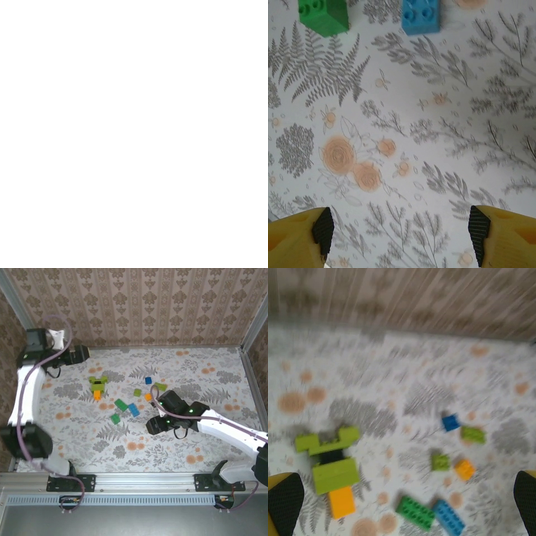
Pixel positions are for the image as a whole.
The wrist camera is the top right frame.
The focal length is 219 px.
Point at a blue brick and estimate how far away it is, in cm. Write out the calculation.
Location: (421, 14)
Edge pixels: (401, 17), (439, 17)
Size in the image = 439 - 401 = 38 px
Real size: about 3.2 cm
Depth = focal length * real size / size in the image = 219 * 3.2 / 38 = 18.4 cm
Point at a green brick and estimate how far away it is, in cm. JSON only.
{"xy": [324, 14], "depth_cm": 19.7}
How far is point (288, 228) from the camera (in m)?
0.072
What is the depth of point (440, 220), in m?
0.203
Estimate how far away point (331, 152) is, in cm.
24.1
